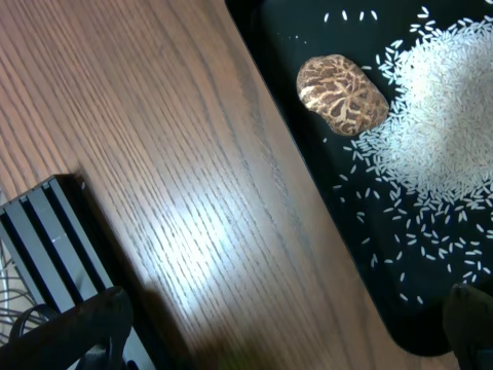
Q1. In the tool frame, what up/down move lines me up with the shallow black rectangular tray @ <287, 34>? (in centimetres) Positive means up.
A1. 6.4

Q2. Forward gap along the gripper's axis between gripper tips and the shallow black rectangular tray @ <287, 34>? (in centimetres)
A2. 19.0

